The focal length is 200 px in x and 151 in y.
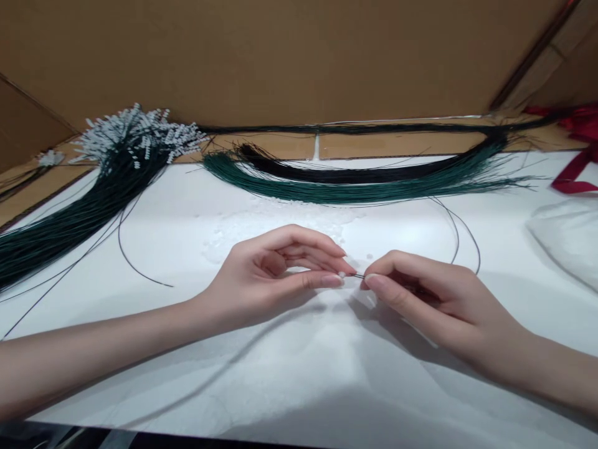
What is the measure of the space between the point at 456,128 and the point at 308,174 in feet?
1.017

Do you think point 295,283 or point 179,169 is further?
point 179,169

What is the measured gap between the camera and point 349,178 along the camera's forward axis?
28.9cm

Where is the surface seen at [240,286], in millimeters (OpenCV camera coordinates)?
(-39, 56, 135)

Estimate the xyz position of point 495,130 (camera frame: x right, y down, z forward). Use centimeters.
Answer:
(34.6, -22.0, 32.8)

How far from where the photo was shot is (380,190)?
0.263 meters

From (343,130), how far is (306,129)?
0.253 ft

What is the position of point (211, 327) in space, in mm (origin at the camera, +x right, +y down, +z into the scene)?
(-59, 92, 135)

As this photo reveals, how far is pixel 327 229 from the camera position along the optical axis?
0.235 metres

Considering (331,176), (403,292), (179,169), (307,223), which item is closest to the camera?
(403,292)

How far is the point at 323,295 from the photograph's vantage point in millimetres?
182

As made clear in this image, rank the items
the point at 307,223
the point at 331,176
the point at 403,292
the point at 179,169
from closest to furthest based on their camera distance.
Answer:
1. the point at 403,292
2. the point at 307,223
3. the point at 331,176
4. the point at 179,169

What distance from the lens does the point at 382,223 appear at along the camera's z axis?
0.229 metres

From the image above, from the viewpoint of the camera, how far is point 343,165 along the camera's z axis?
0.320 m

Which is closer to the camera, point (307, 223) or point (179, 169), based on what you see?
point (307, 223)

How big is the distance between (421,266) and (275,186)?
0.749 feet

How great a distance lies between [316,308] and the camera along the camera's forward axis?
6.87 inches

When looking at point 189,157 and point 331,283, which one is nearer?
point 331,283

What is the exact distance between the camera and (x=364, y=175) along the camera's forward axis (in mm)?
285

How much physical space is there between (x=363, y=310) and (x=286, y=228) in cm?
12.1

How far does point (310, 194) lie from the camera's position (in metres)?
0.271

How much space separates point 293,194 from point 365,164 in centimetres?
14.3

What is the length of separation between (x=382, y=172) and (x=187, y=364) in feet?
1.159
